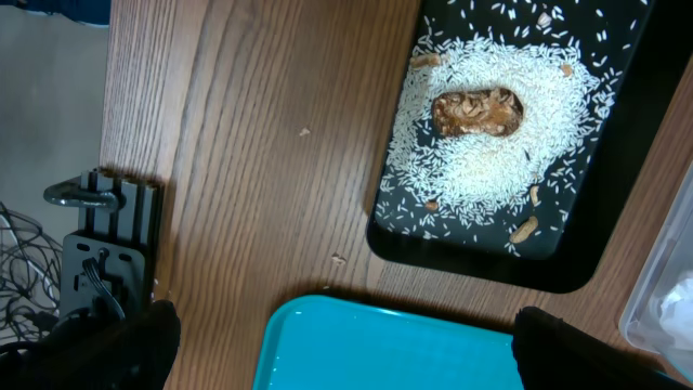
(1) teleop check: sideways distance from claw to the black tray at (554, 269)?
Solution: right: 18.2 centimetres
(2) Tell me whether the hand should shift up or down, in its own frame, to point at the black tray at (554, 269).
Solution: down
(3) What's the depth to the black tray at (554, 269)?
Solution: 30.7 centimetres
